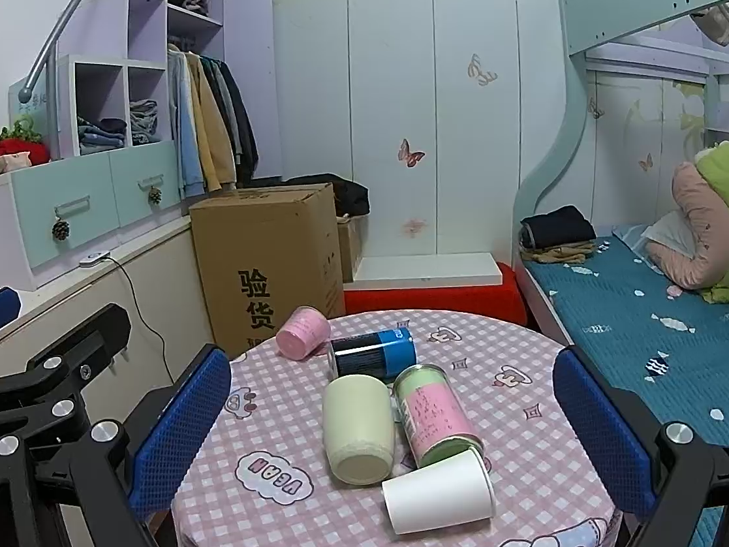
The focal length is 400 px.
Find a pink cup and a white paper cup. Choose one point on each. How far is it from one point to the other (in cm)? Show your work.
Pink cup: pixel (308, 328), depth ≈ 59.4 cm
White paper cup: pixel (449, 492), depth ≈ 28.1 cm
Gap across the image ≈ 18.7 cm
Depth gap = 59.4 − 28.1 = 31.3 cm
Total distance = √(gap across the image² + depth gap²) = √(18.7² + 31.3²) = 36.5 cm
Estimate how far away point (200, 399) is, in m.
0.09
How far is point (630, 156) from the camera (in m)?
1.75
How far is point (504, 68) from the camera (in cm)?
171.3
